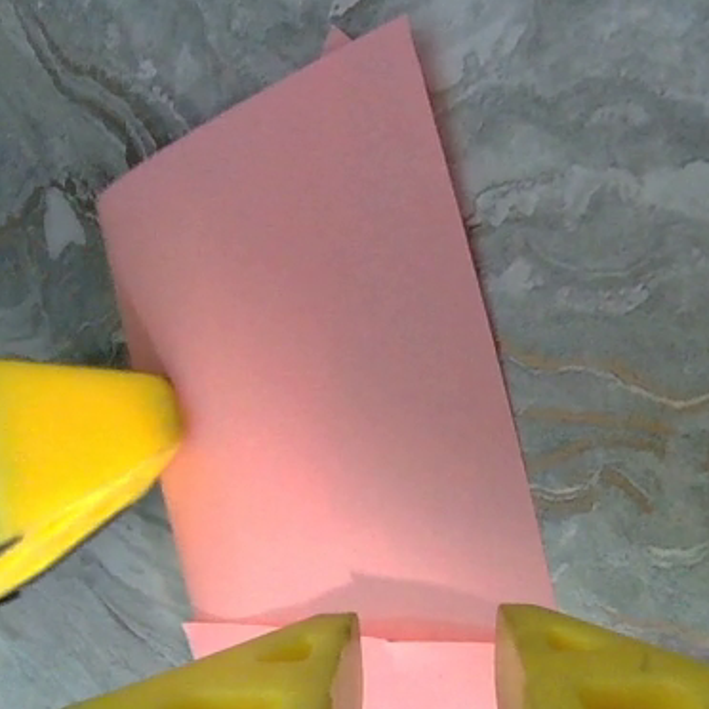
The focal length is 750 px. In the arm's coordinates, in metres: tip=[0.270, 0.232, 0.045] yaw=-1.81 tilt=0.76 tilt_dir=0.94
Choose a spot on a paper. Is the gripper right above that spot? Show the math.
Paper: pixel (290, 252)
Going straight down, the gripper lands at: (554, 564)
Offset right in the picture ≈ -0.056 m
Offset up in the picture ≈ 0.047 m
Picture right, in the arm's axes = (cos(yaw), sin(yaw)) = (cos(-1.81), sin(-1.81)) = (-0.237, -0.972)
Picture up, in the arm's axes = (-sin(yaw), cos(yaw)) = (0.972, -0.237)
Move = offset right × picture right + offset up × picture up = -0.056 × (-0.237, -0.972) + 0.047 × (0.972, -0.237) = (0.059, 0.043) m
New position = tip + move = (0.270, 0.232) + (0.059, 0.043) = (0.329, 0.275) m
Length of the move = √(0.059² + 0.043²) = 0.073 m
Lined up (within 0.02 m)? 0.073 ≥ 0.02, so no
